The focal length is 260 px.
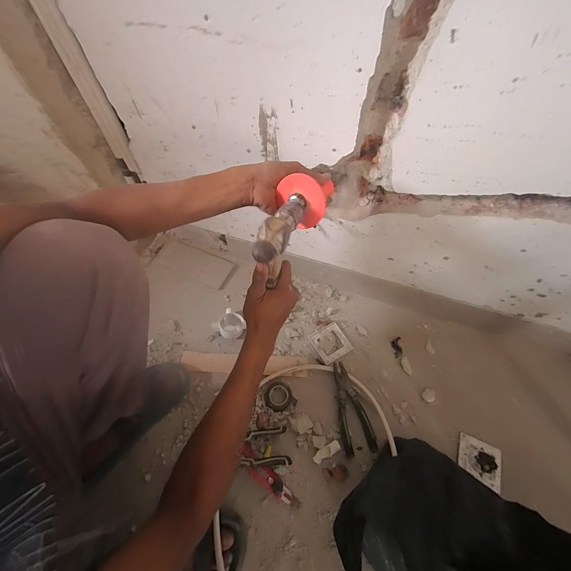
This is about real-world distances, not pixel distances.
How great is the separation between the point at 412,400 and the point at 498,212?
1.429 ft

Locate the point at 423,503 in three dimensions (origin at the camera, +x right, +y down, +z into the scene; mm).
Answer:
(213, 336, 395)

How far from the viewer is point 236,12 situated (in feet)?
1.076

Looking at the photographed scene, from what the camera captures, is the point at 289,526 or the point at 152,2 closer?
the point at 152,2

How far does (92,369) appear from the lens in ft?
1.076

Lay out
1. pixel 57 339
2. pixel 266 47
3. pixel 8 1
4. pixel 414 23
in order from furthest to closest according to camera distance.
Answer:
pixel 8 1
pixel 266 47
pixel 414 23
pixel 57 339

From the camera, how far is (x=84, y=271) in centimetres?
26.5

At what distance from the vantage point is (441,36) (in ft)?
0.950

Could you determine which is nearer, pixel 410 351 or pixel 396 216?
pixel 396 216

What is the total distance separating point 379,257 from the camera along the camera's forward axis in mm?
607

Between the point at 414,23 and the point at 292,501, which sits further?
the point at 292,501

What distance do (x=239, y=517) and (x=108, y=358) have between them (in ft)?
1.318

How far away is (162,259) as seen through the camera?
2.555ft

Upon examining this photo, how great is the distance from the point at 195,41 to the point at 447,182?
434 mm

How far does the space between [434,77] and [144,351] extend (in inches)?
22.09

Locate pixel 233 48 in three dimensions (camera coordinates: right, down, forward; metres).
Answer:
(-0.073, -0.333, 0.360)

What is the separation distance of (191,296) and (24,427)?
47.0cm

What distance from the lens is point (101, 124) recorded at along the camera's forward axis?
0.567m

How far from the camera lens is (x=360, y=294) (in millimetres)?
743

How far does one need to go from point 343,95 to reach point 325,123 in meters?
0.046

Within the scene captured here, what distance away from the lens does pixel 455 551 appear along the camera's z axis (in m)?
0.339

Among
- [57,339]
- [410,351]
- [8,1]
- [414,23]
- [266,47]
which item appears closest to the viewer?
[57,339]

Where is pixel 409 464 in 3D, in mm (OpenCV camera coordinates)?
(218, 315, 452)
